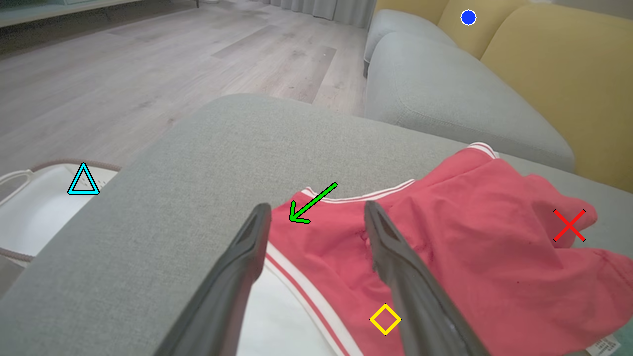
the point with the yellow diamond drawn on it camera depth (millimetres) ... 186
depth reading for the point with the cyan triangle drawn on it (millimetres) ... 537
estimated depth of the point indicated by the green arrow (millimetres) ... 226
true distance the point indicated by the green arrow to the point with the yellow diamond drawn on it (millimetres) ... 114
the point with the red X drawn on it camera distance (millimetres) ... 237
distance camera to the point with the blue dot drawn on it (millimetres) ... 1636
